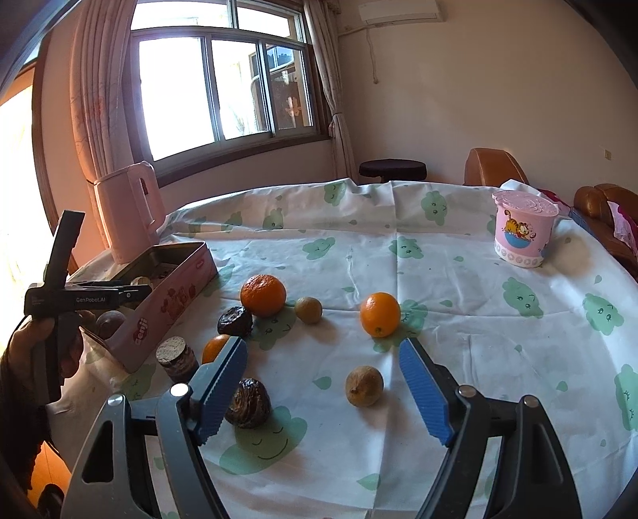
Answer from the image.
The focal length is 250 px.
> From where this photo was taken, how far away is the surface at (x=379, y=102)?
196.1 cm
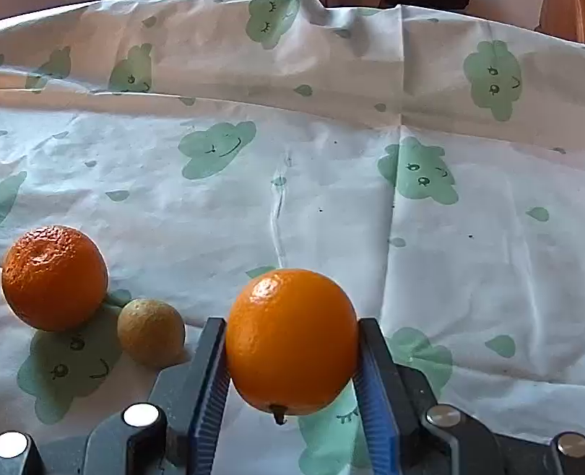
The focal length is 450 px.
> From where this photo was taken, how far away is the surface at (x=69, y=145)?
27.8 cm
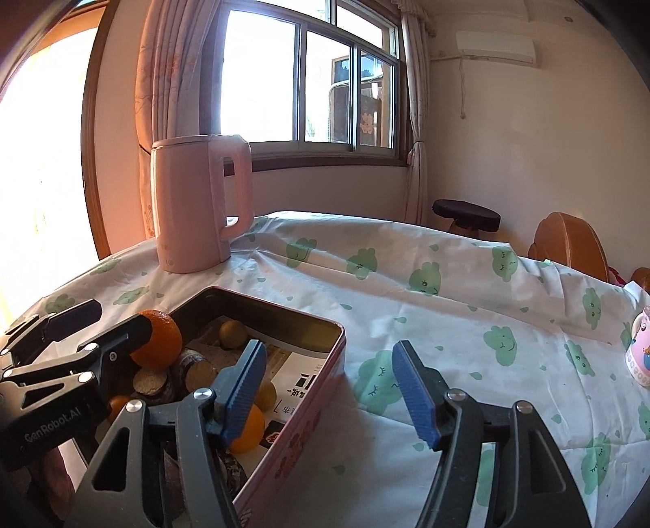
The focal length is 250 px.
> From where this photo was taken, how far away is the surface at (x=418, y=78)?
152.7 cm
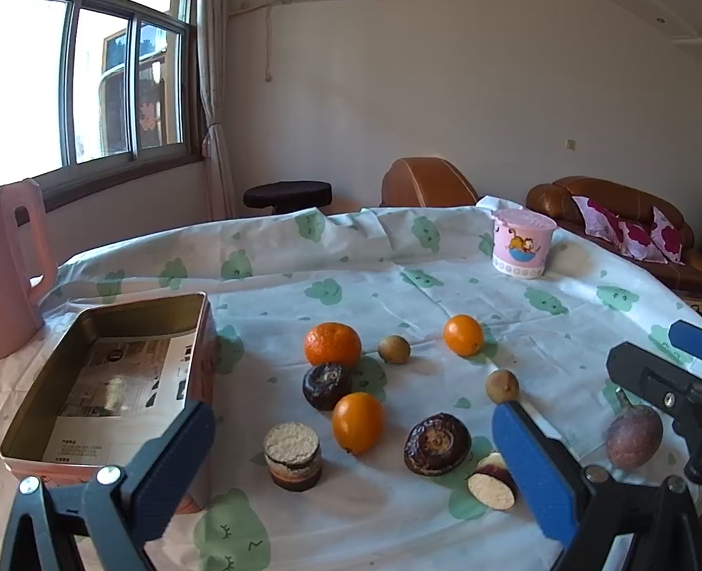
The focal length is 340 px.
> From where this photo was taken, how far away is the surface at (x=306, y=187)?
219.5 cm
